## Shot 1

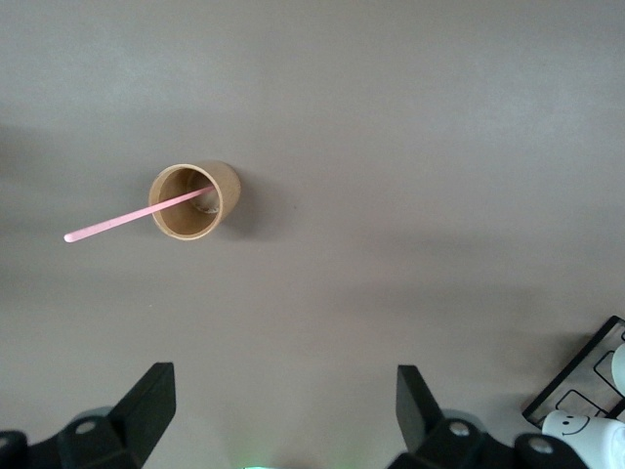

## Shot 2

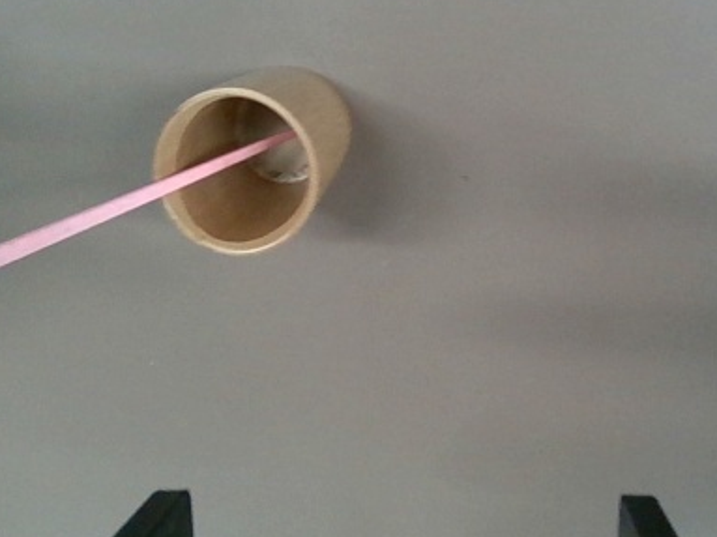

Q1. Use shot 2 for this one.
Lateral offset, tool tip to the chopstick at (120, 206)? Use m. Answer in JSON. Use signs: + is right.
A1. {"right_m": -0.13}

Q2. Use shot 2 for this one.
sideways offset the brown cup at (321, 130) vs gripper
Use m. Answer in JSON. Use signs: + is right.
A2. {"right_m": -0.06}

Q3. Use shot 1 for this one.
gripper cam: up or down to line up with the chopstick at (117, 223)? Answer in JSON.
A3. {"estimate": "up"}

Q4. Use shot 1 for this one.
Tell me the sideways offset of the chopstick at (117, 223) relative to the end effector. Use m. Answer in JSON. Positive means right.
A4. {"right_m": -0.17}

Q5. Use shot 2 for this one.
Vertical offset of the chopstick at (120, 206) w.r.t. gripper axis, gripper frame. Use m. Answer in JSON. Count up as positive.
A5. {"up_m": 0.06}

